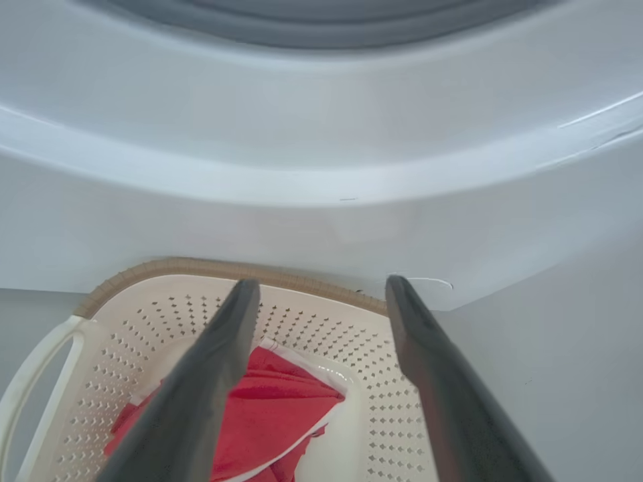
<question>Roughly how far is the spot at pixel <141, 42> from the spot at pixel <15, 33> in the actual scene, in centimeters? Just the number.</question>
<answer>4.5</answer>
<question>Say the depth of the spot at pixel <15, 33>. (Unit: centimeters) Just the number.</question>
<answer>10.9</answer>
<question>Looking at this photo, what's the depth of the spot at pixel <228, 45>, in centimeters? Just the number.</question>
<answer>12.9</answer>
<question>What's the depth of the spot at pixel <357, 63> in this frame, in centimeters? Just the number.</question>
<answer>13.1</answer>
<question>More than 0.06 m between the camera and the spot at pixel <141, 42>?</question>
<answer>yep</answer>
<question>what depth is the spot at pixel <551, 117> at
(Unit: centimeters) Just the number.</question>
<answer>15.4</answer>
